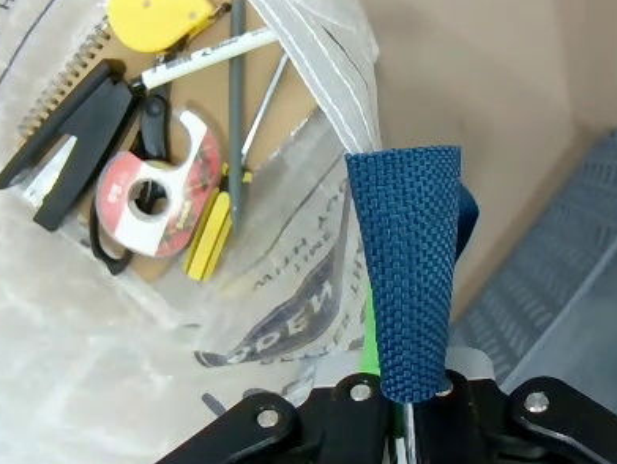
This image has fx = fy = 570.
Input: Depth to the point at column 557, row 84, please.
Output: Close to 35.2 centimeters.
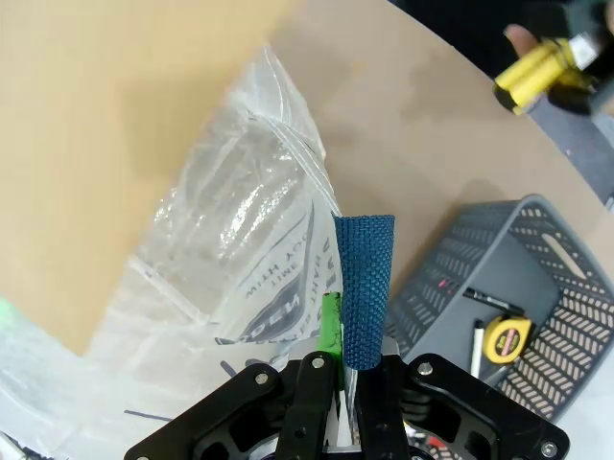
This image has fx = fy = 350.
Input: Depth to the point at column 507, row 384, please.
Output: Close to 38.5 centimeters.
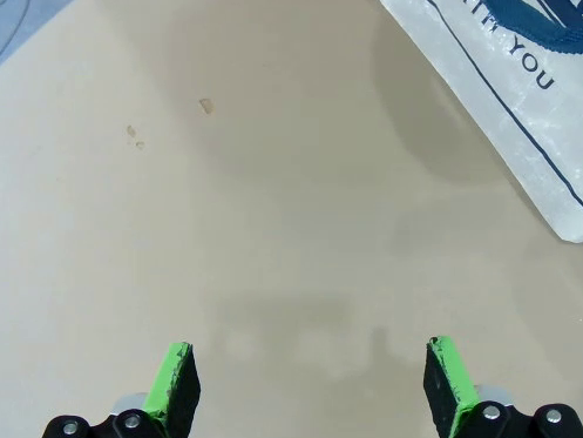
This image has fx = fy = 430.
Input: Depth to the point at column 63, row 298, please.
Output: Close to 27.6 centimeters.
